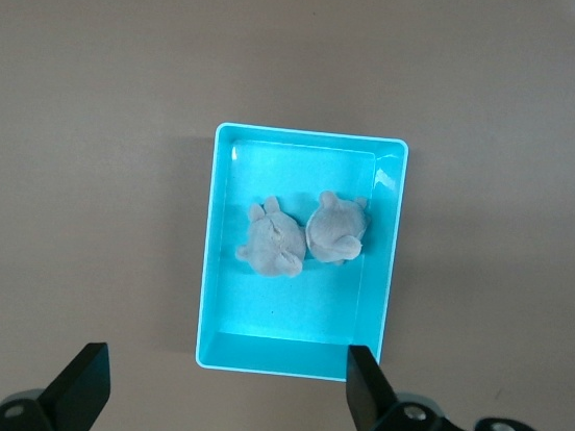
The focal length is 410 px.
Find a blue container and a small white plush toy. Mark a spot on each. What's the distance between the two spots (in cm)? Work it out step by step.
Blue container: pixel (293, 326), depth: about 63.2 cm
Small white plush toy: pixel (274, 252), depth: about 54.6 cm
Offset in the image plane: about 12.8 cm
Depth offset = 63.2 - 54.6 = 8.6 cm
Distance = sqrt(offset in the image plane^2 + depth offset^2) = sqrt(12.8^2 + 8.6^2) = 15.4 cm
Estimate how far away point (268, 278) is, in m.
0.63
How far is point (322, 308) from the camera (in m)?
0.63
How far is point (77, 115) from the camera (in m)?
0.60
